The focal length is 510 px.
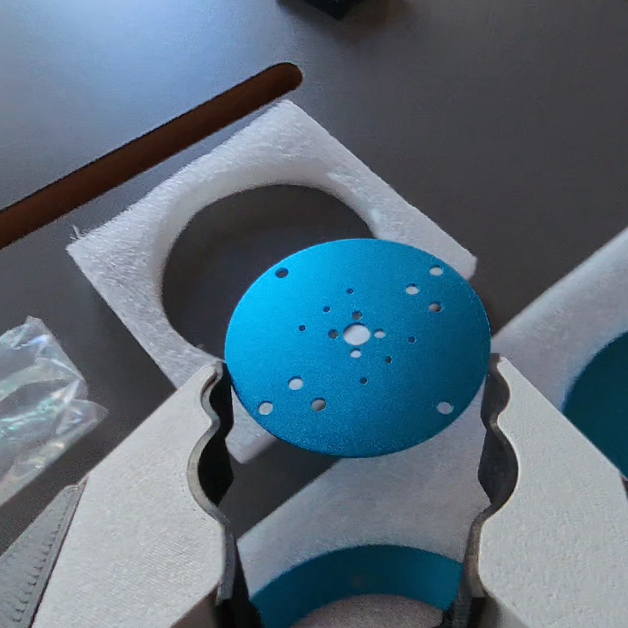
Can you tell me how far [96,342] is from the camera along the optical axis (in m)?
0.216

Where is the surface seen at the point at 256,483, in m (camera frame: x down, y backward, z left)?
(0.061, -0.176, 0.020)

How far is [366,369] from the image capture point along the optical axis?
0.147 metres

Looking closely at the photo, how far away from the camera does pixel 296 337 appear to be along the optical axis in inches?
6.18

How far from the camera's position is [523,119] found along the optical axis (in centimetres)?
24.6

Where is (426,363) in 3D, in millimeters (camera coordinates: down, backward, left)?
(16, -146, -33)

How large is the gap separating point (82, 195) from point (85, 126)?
3.8cm

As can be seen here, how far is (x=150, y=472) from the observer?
0.092 metres

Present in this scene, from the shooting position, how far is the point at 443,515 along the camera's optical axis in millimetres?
159

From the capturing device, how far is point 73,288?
23.1 centimetres

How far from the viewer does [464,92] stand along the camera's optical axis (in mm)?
259

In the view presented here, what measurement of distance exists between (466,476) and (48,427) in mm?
146

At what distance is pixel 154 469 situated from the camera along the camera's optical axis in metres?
0.093

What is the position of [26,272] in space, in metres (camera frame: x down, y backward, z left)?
(-0.013, -0.237, 0.120)
